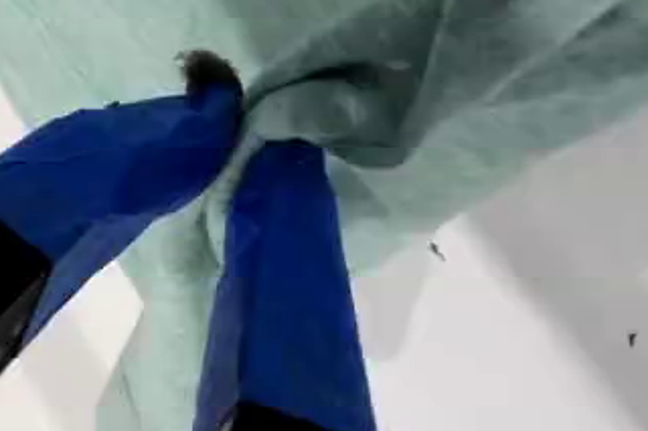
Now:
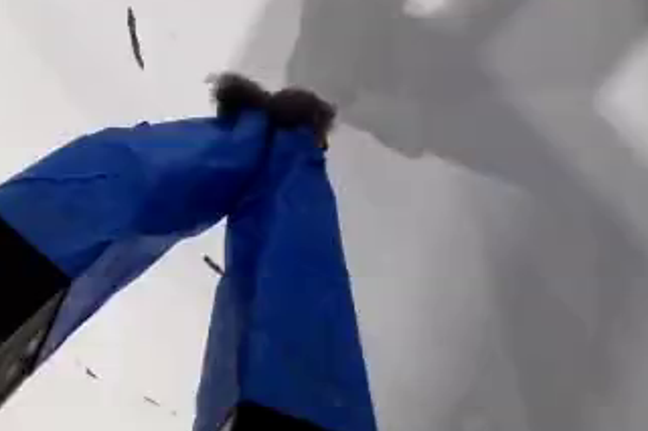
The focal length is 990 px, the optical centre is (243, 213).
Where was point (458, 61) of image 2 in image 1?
out of view
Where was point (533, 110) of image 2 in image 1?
out of view
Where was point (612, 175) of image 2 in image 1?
out of view
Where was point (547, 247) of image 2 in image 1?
out of view
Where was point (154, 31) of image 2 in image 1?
out of view
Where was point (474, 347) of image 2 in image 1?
out of view
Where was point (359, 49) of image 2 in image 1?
out of view
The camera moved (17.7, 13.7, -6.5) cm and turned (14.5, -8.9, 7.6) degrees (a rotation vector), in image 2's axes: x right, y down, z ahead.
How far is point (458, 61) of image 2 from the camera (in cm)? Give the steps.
In image 1: out of view, so can't triangulate
Estimated depth ~ 13.7 cm
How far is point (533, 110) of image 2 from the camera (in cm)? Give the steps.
In image 1: out of view, so can't triangulate
Estimated depth ~ 13.2 cm
